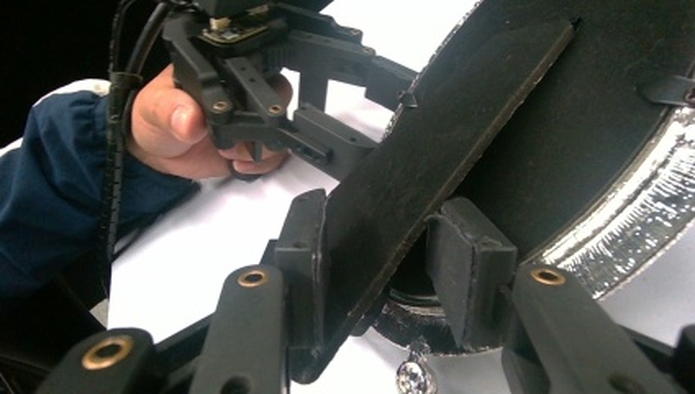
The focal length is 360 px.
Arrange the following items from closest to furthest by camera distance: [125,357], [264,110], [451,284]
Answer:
[125,357] < [451,284] < [264,110]

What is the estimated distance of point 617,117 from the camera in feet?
0.26

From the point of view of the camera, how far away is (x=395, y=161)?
0.11 metres

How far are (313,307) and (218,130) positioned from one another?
113mm

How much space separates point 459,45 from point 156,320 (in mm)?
215

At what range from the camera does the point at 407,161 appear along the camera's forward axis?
4.14 inches

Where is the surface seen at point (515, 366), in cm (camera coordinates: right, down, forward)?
(3.0, 3.0, 6.2)

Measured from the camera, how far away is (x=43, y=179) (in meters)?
0.24

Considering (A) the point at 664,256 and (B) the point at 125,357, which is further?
(A) the point at 664,256

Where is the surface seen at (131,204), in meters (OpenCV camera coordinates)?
(-0.161, 0.006, 0.266)

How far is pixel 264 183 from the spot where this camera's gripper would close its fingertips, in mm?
155

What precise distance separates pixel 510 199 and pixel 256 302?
0.07 meters

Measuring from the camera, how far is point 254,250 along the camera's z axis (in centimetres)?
20.7

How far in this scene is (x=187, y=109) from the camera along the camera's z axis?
0.593 ft

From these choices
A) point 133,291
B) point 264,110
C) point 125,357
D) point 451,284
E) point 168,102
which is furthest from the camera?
point 133,291

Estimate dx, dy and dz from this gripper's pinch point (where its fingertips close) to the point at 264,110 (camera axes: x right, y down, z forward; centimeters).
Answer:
(-4.4, -4.4, 4.2)

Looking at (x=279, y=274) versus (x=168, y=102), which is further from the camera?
(x=168, y=102)

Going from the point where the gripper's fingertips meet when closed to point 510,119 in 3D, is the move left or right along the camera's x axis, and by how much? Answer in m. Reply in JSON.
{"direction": "right", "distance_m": 0.036}

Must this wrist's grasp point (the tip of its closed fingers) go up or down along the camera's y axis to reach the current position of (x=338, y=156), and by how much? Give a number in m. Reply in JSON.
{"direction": "up", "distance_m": 0.024}

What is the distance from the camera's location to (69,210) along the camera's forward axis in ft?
0.83

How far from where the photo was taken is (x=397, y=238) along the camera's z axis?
89mm

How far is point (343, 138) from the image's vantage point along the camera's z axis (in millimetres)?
146

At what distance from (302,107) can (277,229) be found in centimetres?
8.1

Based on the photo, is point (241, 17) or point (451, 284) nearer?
point (451, 284)

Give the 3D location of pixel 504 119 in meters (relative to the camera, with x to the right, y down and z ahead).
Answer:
(0.040, -0.020, 0.091)

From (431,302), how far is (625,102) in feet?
0.21

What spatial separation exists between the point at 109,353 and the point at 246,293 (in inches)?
0.86
